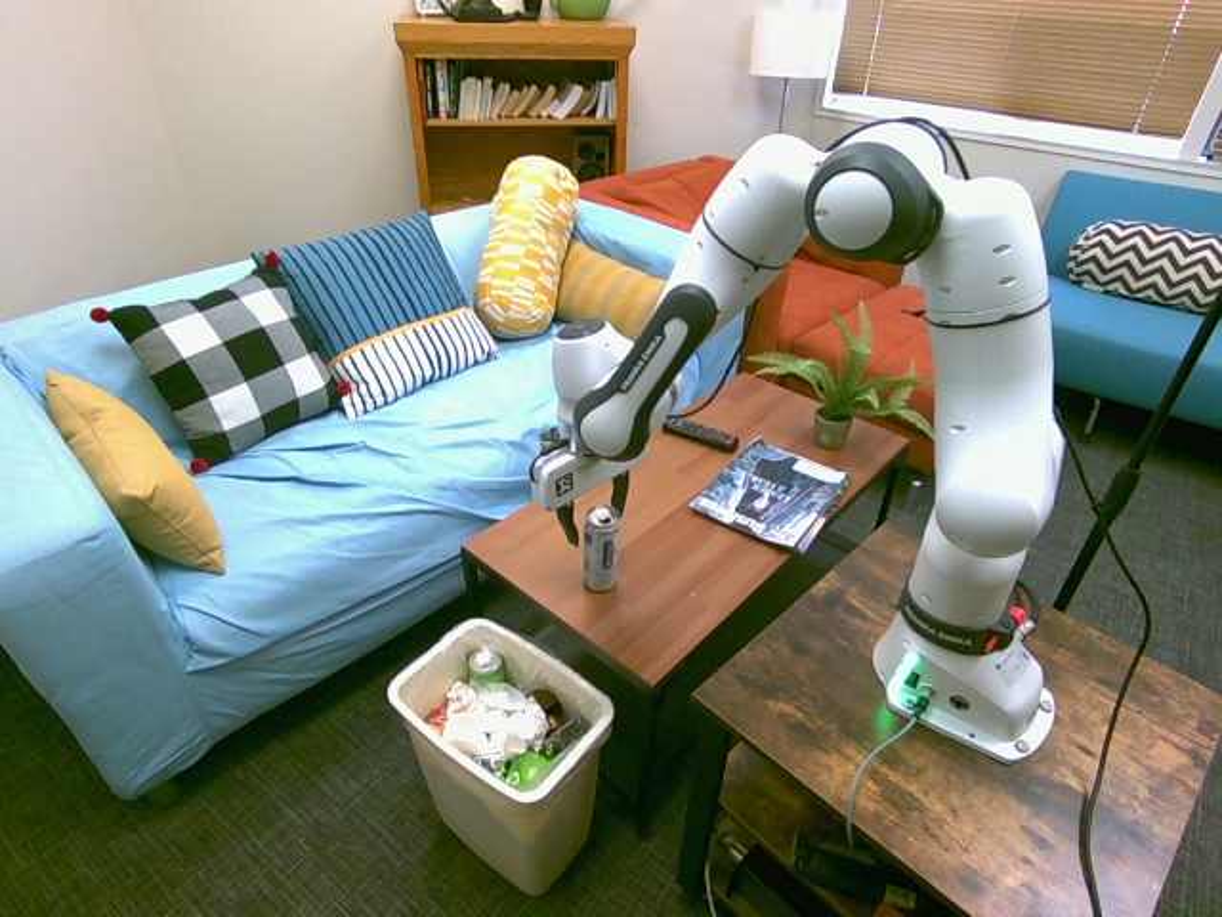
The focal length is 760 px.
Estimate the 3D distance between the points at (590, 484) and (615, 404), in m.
0.245
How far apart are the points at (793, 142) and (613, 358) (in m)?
0.346
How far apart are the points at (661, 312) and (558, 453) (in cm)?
30.7
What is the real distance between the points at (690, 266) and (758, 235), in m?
0.083
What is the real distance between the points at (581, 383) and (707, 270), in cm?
25.4
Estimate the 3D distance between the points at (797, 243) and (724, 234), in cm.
7.7
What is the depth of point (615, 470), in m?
1.145
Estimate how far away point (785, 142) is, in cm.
75.5
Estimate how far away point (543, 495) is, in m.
1.071
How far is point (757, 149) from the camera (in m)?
0.768
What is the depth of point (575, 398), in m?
1.016
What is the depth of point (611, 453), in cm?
93.0
